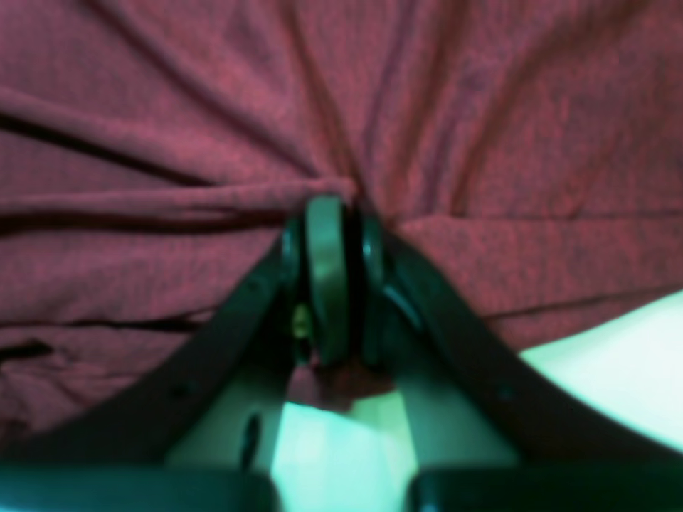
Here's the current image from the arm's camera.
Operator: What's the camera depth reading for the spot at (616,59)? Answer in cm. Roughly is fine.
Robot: 12 cm
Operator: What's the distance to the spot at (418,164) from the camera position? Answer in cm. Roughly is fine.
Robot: 12 cm
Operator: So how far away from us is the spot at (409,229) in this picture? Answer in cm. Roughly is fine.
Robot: 12 cm
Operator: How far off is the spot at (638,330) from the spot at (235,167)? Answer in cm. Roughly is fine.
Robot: 14 cm
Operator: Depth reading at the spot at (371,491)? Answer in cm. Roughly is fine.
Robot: 14 cm
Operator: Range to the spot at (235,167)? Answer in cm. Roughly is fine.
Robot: 13 cm
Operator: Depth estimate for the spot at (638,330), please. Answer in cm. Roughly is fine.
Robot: 12 cm
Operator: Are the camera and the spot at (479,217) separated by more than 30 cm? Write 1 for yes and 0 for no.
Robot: 0
